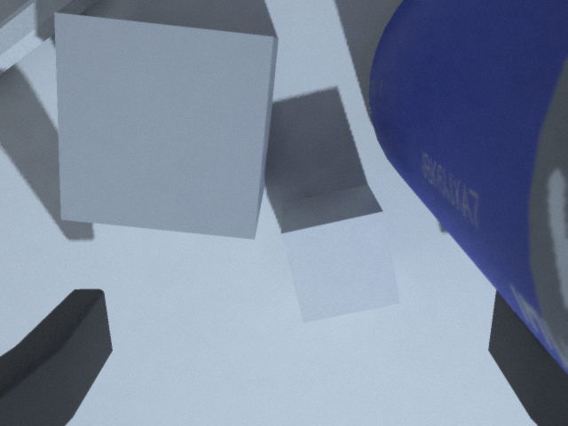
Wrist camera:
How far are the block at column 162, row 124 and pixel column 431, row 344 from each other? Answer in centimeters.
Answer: 11.0 centimeters
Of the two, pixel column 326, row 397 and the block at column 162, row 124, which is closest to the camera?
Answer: the block at column 162, row 124
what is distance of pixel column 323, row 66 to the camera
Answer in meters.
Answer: 0.135 meters
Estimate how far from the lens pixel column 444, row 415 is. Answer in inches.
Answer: 6.6 inches
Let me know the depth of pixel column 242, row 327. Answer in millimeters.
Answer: 159 millimeters
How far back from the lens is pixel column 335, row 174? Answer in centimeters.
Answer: 14.4 centimeters
